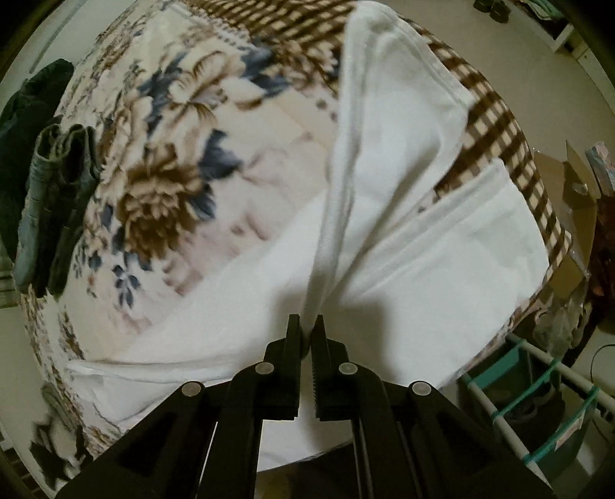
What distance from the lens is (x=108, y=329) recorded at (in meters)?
0.277

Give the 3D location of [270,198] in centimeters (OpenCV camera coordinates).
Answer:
(-3.4, -5.9, 20.9)

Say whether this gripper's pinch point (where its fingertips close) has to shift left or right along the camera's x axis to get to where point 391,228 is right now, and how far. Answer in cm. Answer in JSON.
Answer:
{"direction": "right", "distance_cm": 7.1}

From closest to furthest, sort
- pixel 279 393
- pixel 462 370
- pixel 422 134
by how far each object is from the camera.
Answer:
pixel 279 393 < pixel 422 134 < pixel 462 370

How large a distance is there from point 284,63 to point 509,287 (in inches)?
13.82

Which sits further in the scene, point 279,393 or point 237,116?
point 237,116

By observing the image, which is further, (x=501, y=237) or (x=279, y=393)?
(x=501, y=237)

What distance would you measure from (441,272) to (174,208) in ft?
0.949

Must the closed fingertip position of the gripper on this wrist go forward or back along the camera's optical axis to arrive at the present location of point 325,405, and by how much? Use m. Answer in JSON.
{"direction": "back", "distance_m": 0.065}

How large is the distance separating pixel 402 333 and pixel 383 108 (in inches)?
8.60

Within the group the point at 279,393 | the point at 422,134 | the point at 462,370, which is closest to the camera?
the point at 279,393

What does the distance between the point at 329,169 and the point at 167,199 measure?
7.07 inches

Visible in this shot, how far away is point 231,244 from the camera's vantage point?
0.223 m

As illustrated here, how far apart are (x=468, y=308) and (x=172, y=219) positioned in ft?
1.103

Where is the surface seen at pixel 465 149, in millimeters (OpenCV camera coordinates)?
(160, -115, 180)

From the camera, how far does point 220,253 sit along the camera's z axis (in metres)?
0.226

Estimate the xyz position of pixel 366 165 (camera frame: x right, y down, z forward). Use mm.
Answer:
(47, -78, 175)

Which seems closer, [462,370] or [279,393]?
[279,393]

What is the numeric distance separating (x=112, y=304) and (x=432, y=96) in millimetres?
490

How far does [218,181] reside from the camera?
214 mm

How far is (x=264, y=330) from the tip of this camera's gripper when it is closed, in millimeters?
106

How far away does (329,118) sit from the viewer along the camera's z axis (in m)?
0.190

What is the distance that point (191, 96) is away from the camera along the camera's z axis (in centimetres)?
20.6

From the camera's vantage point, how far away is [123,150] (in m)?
0.230

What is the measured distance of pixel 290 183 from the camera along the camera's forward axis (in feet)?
0.669

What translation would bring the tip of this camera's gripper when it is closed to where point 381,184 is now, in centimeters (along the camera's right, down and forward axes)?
(5.7, -9.9, 4.5)

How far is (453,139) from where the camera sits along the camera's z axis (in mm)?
176
